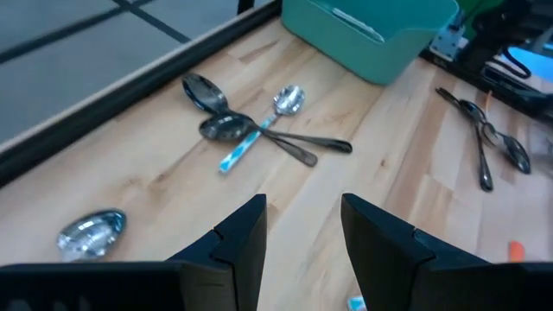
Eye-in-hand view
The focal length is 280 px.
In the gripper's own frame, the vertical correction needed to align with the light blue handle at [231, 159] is 0.055 meters down.
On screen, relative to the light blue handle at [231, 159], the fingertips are lower.
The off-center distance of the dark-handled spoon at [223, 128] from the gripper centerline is 0.080 meters to the left.
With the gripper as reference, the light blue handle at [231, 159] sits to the left.
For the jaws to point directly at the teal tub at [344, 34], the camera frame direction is up.
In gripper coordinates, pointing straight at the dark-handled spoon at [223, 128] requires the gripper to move down.
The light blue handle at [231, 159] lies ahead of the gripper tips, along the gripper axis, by 0.204 meters.
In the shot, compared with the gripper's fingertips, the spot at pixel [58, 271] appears lower.
